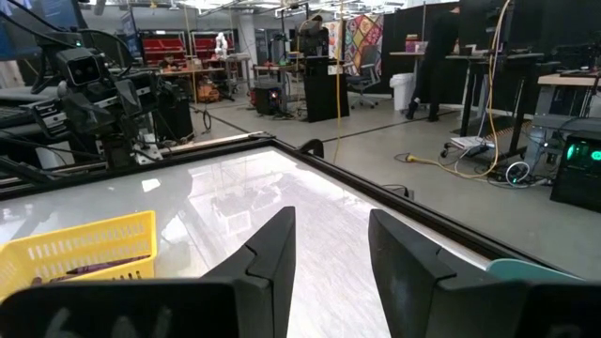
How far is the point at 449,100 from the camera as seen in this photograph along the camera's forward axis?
3.669 metres

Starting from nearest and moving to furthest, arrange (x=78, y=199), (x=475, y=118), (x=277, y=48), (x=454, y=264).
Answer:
(x=454, y=264) → (x=78, y=199) → (x=475, y=118) → (x=277, y=48)

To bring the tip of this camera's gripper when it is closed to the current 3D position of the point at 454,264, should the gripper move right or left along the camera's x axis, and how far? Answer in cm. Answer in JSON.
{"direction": "right", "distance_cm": 2.4}

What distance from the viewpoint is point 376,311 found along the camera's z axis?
280mm

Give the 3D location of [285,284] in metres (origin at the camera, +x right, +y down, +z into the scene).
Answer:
(-0.005, 0.030, 0.079)

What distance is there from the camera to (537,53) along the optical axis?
87.54 inches

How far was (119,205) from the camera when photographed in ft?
1.647

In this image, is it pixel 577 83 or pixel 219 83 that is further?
pixel 219 83

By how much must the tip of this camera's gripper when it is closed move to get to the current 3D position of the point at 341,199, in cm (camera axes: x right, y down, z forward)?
(5.2, 2.9, 40.0)

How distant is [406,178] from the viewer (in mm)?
2115

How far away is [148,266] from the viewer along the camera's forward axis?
30.2cm

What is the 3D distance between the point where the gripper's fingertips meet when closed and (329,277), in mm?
234

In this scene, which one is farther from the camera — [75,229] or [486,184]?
[486,184]

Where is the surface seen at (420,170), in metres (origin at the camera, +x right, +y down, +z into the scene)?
(0.866, -0.006, 2.266)

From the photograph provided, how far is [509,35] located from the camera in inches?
89.97

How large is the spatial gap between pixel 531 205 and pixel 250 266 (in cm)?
215.2

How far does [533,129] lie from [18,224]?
2.635m

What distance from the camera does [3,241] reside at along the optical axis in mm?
408

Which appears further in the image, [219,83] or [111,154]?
[219,83]

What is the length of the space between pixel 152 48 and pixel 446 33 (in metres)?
3.663

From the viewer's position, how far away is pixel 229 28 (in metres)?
4.371

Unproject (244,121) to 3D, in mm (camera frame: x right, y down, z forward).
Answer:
(-711, -595, 3666)

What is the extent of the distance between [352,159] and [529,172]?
3.998ft

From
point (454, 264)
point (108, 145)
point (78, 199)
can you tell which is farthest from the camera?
point (108, 145)

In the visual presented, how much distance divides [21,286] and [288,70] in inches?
150.93

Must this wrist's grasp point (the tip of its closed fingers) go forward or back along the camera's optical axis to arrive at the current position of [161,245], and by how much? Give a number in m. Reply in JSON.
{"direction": "forward", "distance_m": 0.276}

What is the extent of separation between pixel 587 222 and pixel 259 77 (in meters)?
3.919
